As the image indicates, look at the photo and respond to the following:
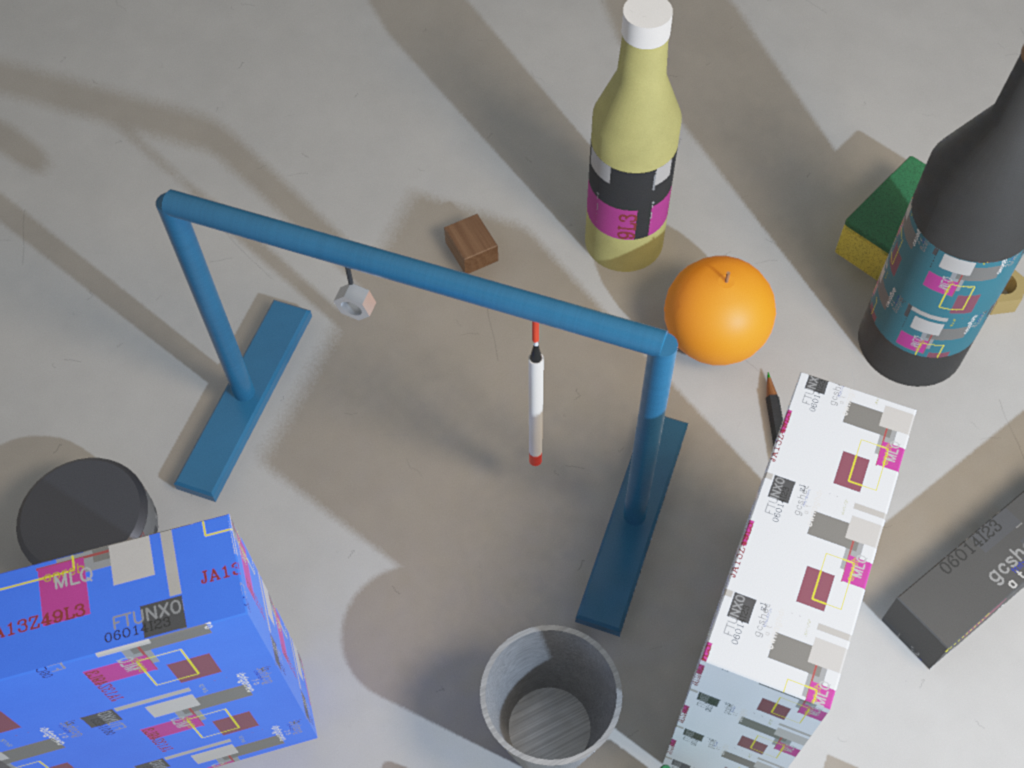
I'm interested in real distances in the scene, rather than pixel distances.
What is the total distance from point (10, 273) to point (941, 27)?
788 mm

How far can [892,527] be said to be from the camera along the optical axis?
2.758ft

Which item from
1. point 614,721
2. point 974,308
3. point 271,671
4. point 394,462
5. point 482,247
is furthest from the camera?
point 482,247

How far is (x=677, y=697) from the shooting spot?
0.785 m

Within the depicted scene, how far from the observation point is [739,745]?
0.674m

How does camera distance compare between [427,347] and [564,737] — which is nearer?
[564,737]

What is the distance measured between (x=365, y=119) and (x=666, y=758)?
56.3 centimetres

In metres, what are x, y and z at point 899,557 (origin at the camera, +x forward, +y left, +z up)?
(0.830, -0.256, -0.115)

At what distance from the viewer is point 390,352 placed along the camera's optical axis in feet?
3.005

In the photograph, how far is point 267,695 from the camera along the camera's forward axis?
685 mm

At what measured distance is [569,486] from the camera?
859 millimetres

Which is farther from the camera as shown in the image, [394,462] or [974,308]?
[394,462]

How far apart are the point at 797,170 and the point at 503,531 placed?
0.386 metres

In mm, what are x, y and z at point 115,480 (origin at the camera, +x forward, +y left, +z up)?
(827, 261, -64)

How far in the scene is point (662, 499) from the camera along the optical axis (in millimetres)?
842

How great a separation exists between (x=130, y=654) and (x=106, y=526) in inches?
9.55

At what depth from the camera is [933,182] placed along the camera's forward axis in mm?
749
